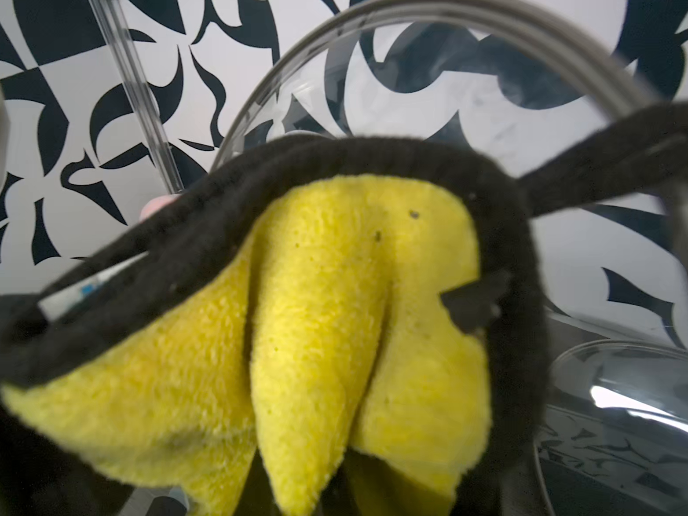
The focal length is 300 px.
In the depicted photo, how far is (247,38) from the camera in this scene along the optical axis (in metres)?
0.438

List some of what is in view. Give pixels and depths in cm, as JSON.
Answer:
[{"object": "cloth", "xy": [310, 315], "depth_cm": 6.5}]

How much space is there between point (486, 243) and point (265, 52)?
1.634 ft

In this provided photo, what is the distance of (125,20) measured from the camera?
480 mm

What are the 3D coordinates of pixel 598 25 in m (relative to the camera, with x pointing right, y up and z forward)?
(0.244, 0.210, 0.326)

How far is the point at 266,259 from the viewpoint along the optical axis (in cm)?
6.8

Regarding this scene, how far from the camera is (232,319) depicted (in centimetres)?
6.6

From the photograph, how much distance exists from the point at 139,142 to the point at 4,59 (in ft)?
0.727

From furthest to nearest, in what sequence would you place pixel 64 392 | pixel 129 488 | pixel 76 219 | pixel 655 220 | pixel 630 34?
pixel 76 219
pixel 655 220
pixel 630 34
pixel 129 488
pixel 64 392

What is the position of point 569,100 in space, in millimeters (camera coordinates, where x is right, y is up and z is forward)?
(246, 163, 366)

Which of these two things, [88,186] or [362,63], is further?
[88,186]

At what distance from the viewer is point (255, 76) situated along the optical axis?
471mm

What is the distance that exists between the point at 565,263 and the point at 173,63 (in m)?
0.711

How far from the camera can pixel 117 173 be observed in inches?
21.87

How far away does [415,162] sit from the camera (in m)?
0.070

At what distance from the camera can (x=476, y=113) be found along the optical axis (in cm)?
40.5

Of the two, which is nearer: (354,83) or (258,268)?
(258,268)

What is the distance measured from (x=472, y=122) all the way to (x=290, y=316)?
0.426 m
